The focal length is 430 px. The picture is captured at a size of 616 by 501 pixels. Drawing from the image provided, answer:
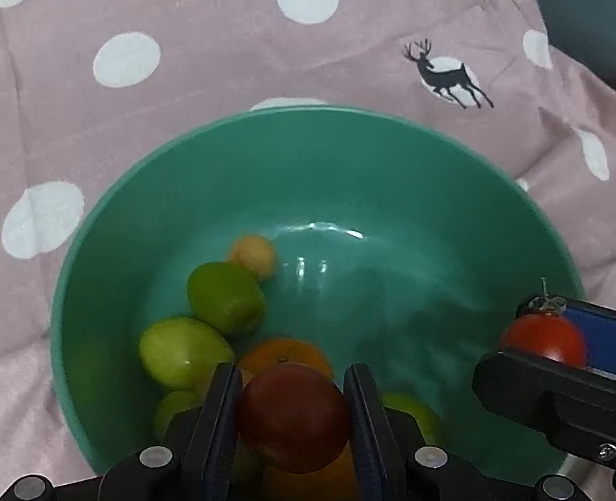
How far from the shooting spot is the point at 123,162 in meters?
0.294

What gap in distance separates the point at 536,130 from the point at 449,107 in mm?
102

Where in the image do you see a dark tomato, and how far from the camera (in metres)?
(293, 416), 0.099 metres

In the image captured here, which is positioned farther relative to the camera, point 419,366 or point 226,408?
point 419,366

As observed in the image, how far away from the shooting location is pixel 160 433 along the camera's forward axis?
0.151m

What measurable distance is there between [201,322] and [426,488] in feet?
0.457

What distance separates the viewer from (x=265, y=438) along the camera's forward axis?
99mm

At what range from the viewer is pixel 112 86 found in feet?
1.160

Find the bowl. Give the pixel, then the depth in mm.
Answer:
(438, 179), 214 mm

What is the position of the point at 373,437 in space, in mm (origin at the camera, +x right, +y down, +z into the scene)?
(14, 39, 84)

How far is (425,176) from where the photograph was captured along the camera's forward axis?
0.217 metres

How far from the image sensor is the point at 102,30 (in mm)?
361

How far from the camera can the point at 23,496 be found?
0.057m

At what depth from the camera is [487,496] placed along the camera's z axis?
6.3cm

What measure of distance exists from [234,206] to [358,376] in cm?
14.2

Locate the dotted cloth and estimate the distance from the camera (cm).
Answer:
[159, 19], 37.8 cm

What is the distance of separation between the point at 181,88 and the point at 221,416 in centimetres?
33.5

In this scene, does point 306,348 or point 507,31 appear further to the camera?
point 507,31

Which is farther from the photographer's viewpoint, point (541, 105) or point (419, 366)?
point (541, 105)

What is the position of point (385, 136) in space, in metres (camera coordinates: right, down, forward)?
(0.040, -0.059, 0.214)
